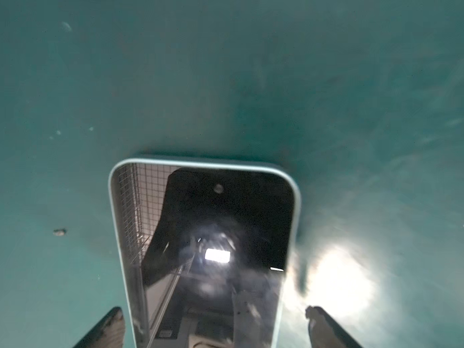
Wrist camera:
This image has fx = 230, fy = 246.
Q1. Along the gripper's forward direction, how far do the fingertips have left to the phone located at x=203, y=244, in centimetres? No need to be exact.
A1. 2

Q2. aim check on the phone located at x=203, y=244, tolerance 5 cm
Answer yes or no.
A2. Yes

